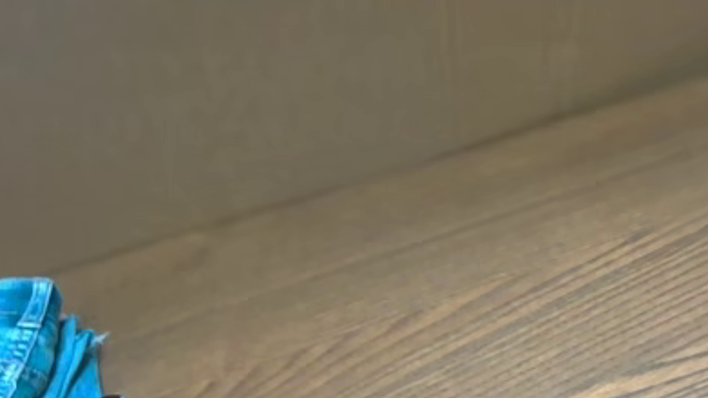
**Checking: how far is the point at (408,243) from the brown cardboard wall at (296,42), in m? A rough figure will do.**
0.21 meters.

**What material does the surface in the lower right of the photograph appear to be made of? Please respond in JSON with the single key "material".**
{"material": "wood"}

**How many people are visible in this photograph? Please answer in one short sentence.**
There are no people visible in the photograph.

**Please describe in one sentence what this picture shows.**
The picture shows a brown wood-grain surface meeting a plain brownish surface behind it, with some folded blue denim-like fabric partly visible in the lower left corner.

